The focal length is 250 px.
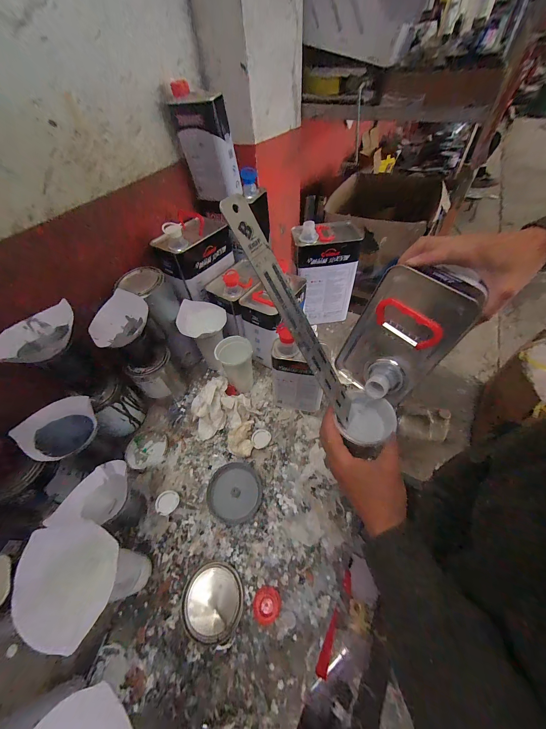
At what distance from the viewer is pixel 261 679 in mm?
365

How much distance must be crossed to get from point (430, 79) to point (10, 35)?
35.83 inches

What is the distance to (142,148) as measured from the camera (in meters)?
0.517

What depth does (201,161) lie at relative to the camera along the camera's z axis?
58.0 cm

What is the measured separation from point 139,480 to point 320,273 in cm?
64.5

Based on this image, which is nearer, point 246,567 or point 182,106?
point 246,567

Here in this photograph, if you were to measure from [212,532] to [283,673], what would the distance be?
0.703ft

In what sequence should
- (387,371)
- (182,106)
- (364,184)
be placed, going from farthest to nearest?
(364,184)
(182,106)
(387,371)

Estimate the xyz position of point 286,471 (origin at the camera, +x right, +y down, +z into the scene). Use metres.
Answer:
(0.028, 0.222, 0.525)

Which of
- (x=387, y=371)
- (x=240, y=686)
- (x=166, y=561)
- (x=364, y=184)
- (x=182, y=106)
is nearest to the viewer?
(x=387, y=371)

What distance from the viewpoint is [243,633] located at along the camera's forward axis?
15.25 inches

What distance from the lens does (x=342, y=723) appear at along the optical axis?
456mm

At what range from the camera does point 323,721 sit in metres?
0.458

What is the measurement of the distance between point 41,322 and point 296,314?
0.462 meters

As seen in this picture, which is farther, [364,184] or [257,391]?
[364,184]

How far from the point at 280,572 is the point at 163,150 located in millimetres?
866

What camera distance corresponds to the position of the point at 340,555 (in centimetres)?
44.5

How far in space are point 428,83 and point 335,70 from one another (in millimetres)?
255

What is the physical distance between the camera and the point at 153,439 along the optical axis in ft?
1.942

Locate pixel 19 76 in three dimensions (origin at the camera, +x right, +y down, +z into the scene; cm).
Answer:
(-34.8, -39.4, 34.7)

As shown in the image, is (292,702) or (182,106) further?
(182,106)

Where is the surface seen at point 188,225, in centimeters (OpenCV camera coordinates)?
(-20.5, -33.8, 61.5)

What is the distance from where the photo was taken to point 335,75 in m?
0.700
